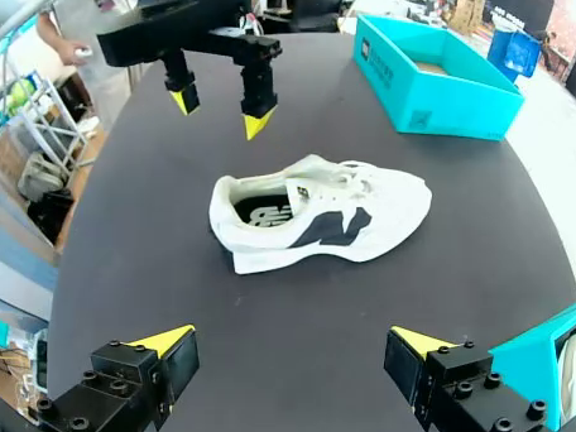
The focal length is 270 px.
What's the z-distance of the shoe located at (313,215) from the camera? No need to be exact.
Around 27 cm.
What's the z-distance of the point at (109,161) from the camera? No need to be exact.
Around 47 cm.
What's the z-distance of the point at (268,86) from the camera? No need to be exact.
Around 20 cm.
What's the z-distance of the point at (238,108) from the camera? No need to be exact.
Around 52 cm.
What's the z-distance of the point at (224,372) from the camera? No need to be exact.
Around 26 cm.
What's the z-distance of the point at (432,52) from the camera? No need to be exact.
Around 61 cm.
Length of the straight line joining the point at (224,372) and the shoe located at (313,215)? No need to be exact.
Roughly 21 cm in a straight line.
